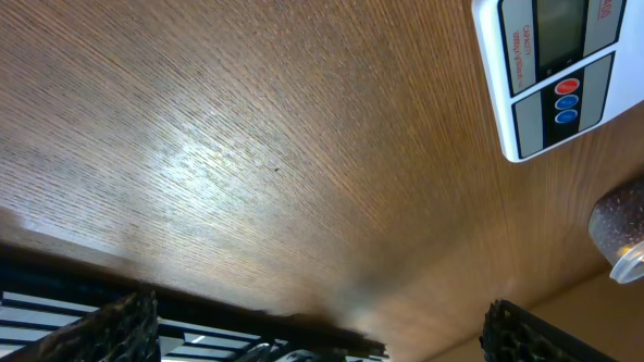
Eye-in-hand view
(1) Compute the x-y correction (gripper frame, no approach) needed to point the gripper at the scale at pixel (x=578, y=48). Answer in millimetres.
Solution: Right by 131 mm, then up by 59 mm.
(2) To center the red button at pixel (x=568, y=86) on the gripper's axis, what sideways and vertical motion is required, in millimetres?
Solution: Right by 142 mm, then up by 37 mm.
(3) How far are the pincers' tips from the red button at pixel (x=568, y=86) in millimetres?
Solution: 202 mm.
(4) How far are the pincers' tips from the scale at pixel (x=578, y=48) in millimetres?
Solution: 191 mm.
